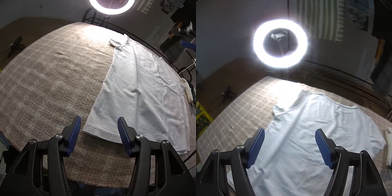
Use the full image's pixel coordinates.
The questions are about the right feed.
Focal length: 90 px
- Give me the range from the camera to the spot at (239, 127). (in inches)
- About 11.5 inches.
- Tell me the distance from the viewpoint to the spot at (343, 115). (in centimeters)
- About 34.0 centimeters.
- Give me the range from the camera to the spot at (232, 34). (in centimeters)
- About 140.6 centimeters.
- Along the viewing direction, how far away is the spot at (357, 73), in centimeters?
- About 109.0 centimeters.
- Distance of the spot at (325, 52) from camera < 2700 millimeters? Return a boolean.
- True
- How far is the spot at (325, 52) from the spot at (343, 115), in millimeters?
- About 1117 millimeters.
